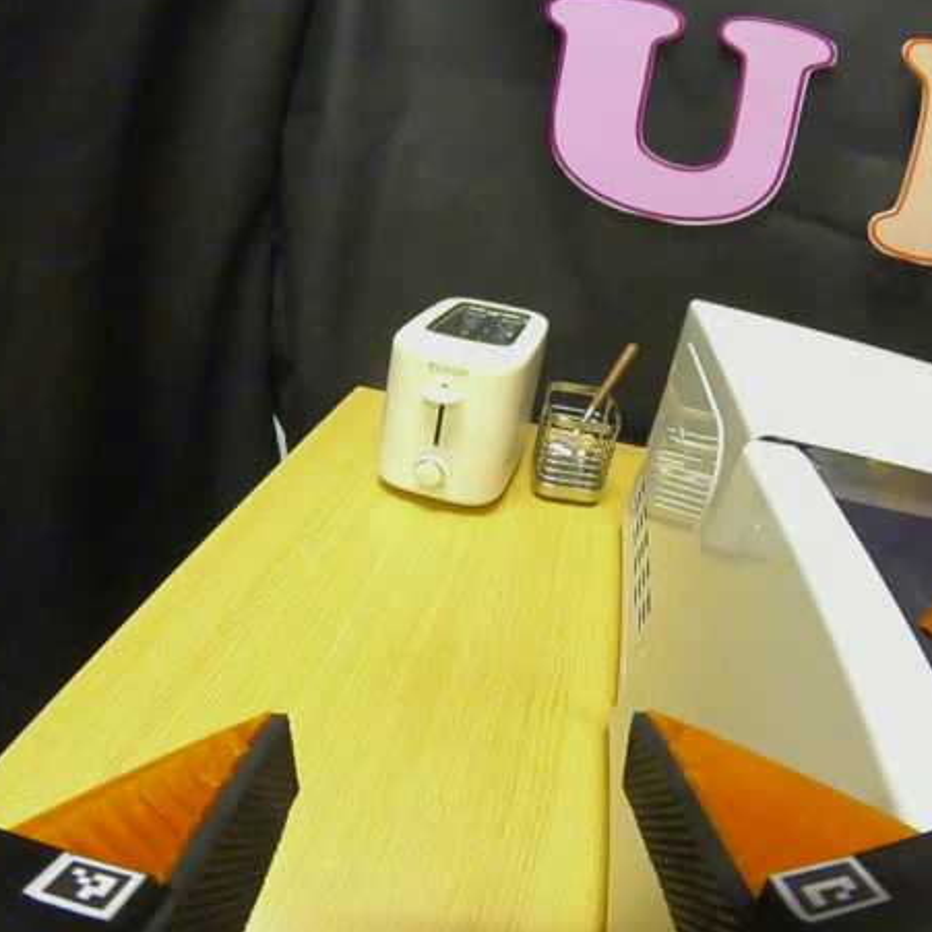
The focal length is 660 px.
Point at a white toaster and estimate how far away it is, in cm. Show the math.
Location: (463, 366)
Endpoints: (386, 385), (530, 414)
Size in pixels = √((530 - 386)² + (414 - 385)²) = 147 px
Real size ≈ 12.5 cm
Distance from the camera = focal length × real size / size in pixels = 660 × 12.5 / 147 = 56.1 cm
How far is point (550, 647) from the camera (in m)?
0.441
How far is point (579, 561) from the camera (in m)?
0.542
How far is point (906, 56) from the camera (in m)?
0.465
